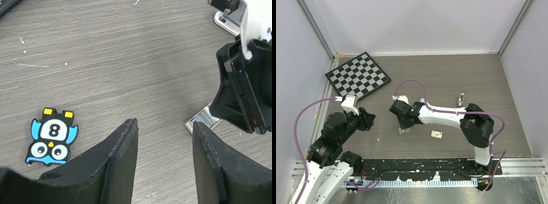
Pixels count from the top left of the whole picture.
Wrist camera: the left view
* **lateral gap from the jaws to the black-and-blue penguin gadget located at (52, 136):** 136 mm to the left
* **fingers to the black-and-blue penguin gadget located at (52, 136) forward along the gripper's axis:** 82 mm
